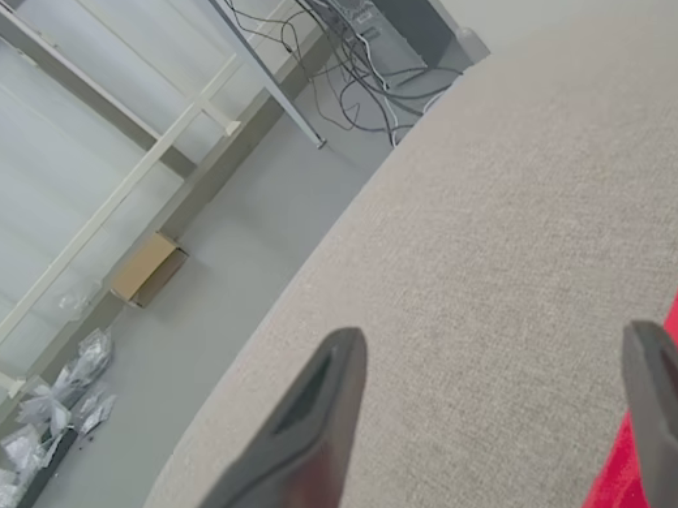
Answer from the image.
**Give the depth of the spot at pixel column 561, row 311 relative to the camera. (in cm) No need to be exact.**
22

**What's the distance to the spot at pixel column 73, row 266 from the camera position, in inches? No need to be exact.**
80

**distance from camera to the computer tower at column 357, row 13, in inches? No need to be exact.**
56

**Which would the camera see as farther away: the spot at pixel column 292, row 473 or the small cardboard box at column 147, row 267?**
small cardboard box at column 147, row 267

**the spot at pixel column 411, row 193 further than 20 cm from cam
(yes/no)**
yes

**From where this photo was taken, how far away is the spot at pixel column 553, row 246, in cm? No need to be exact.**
25

